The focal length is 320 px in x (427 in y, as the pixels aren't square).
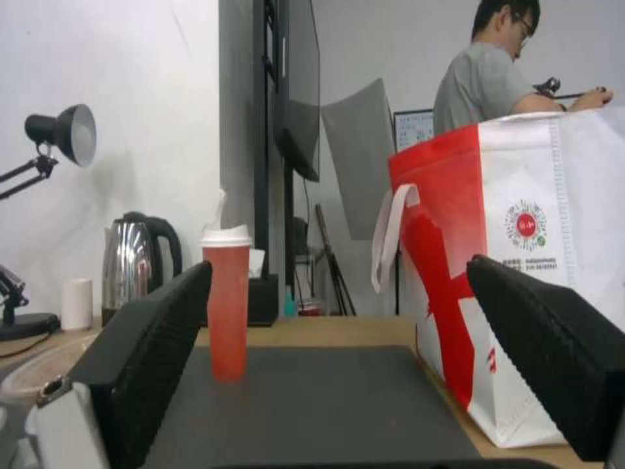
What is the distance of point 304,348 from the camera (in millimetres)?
677

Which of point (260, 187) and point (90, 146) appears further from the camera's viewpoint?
point (260, 187)

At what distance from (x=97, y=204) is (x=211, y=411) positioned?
0.830 meters

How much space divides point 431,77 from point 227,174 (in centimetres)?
259.1

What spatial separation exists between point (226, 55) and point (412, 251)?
0.829 m

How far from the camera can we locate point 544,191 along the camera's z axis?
37.2cm

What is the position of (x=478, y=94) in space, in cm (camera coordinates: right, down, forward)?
(59.7, -38.3, 114.2)

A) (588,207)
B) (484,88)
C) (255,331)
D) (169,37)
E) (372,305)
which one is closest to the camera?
(588,207)

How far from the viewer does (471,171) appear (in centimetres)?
39.0

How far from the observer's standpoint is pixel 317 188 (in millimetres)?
3082

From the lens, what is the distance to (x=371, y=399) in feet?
1.533

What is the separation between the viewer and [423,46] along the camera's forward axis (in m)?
2.989

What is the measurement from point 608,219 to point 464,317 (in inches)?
7.14

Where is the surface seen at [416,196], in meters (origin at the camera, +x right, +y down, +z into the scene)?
(0.144, -0.040, 0.441)

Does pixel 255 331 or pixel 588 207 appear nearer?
pixel 588 207

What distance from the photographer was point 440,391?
0.484 meters

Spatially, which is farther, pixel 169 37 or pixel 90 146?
pixel 169 37

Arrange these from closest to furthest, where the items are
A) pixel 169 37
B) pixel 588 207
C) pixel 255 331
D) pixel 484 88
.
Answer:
pixel 588 207 < pixel 255 331 < pixel 169 37 < pixel 484 88

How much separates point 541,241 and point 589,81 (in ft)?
11.058

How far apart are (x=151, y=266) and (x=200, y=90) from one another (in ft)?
1.380

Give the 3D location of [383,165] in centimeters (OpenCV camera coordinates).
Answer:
(39.7, -29.6, 179.6)

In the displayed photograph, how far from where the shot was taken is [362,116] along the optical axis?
1768mm

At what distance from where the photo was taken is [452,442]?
368 millimetres
